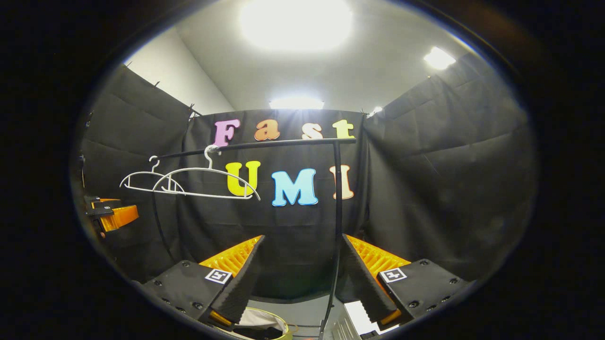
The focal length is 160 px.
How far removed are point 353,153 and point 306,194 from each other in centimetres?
55.9

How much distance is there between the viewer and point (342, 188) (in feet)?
3.706

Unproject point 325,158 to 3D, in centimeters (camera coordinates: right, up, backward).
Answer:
(17.9, 13.6, -122.0)

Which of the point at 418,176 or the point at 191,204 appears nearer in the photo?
the point at 418,176

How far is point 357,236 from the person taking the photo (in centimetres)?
104.6

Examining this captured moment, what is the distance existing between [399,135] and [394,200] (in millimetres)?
467

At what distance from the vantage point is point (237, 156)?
1210mm

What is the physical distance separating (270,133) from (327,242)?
113.3cm

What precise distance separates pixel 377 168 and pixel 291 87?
235.2 centimetres

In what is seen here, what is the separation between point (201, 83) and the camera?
1.708m

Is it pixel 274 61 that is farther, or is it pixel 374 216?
pixel 274 61

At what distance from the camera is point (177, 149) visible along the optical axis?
1105mm

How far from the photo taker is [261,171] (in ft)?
3.860

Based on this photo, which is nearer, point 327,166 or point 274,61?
point 327,166

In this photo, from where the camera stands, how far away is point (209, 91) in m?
2.022

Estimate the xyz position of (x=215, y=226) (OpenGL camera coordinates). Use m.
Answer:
(-0.700, -0.478, -0.978)

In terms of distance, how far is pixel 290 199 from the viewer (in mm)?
1113
